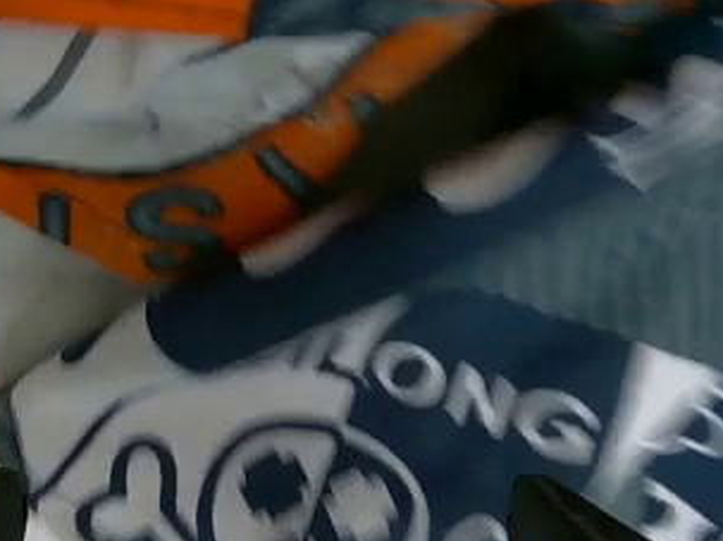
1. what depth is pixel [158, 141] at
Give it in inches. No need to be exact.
7in.
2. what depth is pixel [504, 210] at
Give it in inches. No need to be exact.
7in.
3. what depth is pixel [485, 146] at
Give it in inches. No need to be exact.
8in.
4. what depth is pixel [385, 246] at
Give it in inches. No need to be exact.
7in.
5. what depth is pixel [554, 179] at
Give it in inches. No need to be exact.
7in.
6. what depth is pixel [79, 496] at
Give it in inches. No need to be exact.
8in.
